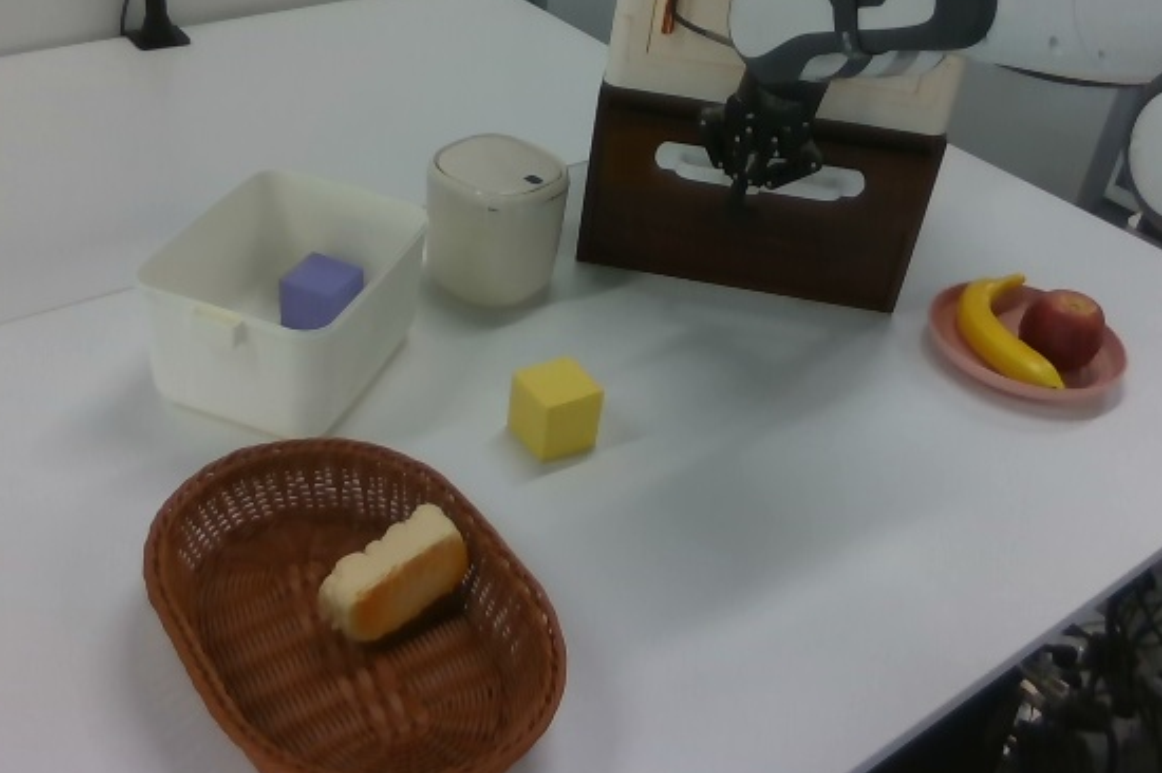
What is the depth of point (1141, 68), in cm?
74.2
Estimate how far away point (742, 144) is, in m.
1.201
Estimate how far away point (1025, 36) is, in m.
0.788
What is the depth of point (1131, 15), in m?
0.721
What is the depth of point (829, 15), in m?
0.898
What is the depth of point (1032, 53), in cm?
79.4
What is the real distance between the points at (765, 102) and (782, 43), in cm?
20.0
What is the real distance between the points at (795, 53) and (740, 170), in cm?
29.0
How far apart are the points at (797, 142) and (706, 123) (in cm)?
8.6
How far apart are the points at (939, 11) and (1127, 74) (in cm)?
11.9
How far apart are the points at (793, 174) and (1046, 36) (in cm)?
43.4
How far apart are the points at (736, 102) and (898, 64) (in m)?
0.214
